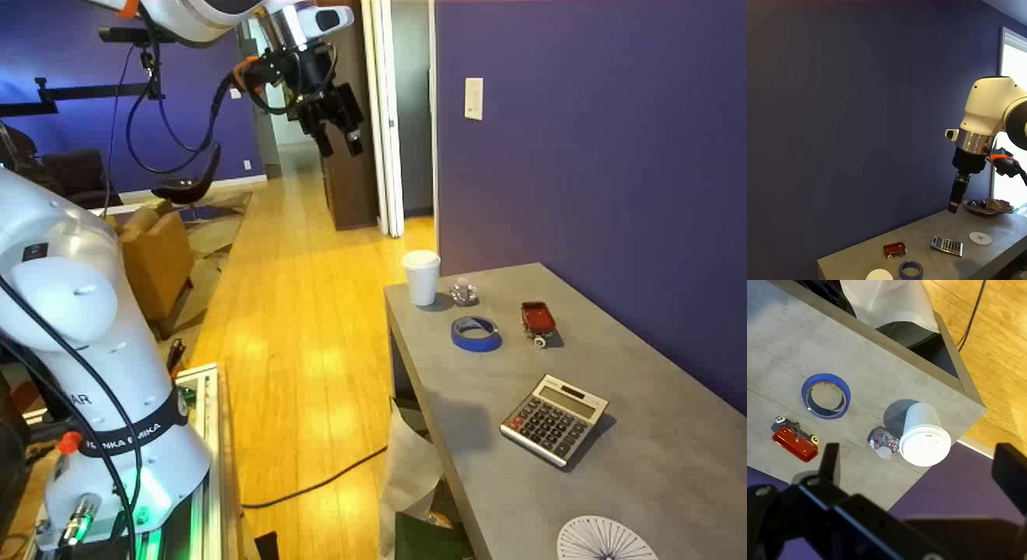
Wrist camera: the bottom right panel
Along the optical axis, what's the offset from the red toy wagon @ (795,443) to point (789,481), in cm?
12.2 cm
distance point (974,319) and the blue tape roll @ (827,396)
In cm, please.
89.6 cm
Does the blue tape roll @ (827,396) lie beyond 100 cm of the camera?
no
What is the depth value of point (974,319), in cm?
123.5 cm
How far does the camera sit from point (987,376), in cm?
137.7 cm
